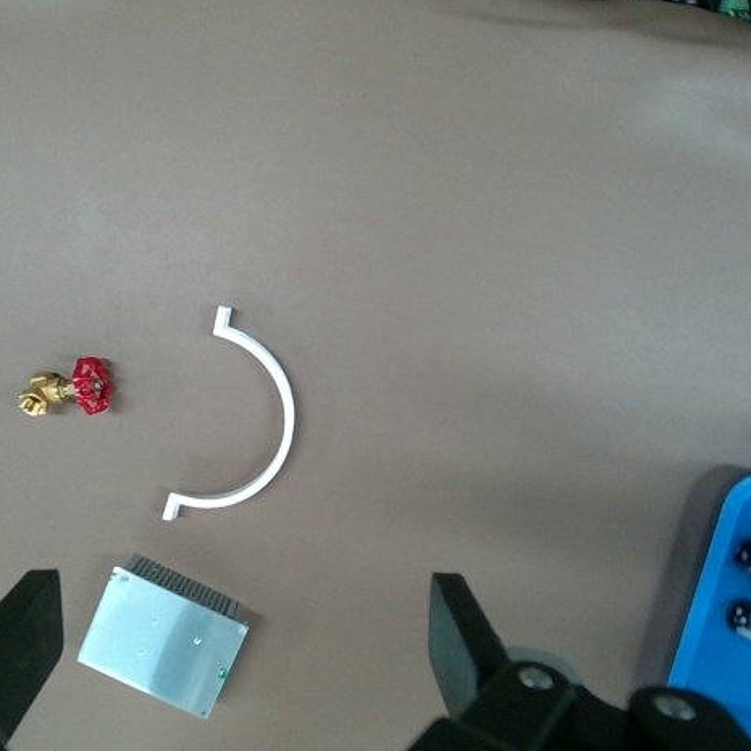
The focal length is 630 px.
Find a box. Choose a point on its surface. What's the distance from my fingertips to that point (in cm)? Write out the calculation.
Where the fingertips would meet: at (245, 606), depth ≈ 16.4 cm
Box: at (162, 638), depth ≈ 55.2 cm
Ahead = object depth - fingertip depth = 55.2 - 16.4 = 38.8 cm
Right of the fingertips ≈ -9.8 cm
Down from the fingertips ≈ 17.5 cm
Total distance = √(ahead² + right² + down²) = √(38.8² + (-9.8)² + 17.5²) = 43.7 cm
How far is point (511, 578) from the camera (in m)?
0.563
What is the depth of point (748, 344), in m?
0.532
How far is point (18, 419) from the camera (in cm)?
58.3
